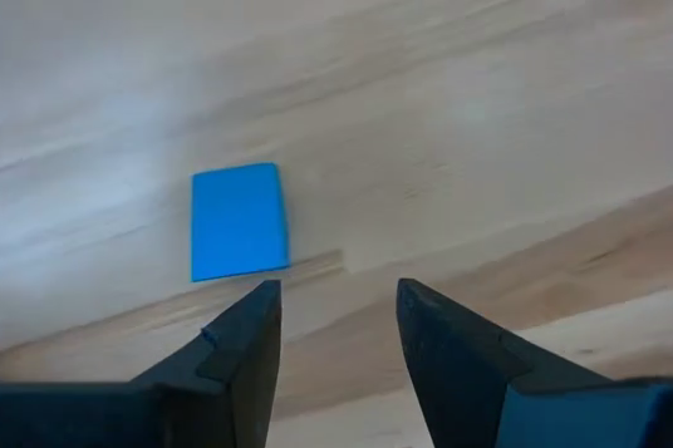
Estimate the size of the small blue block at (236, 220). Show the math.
Real size ≈ 3.1 cm
Opposite edges: (191, 227), (284, 214)
Size in the image = √((284 − 191)² + (227 − 214)²) = 94 px
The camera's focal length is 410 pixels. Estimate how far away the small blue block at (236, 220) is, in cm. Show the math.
Depth = focal length × real size ÷ size in the image = 410 × 3.1 ÷ 94 = 13.5 cm
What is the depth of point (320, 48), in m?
0.134
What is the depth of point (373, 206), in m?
0.151
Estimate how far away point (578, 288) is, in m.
0.164
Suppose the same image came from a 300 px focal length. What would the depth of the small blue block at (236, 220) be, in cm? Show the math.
Depth = focal length × real size ÷ size in the image = 300 × 3.1 ÷ 94 = 9.9 cm
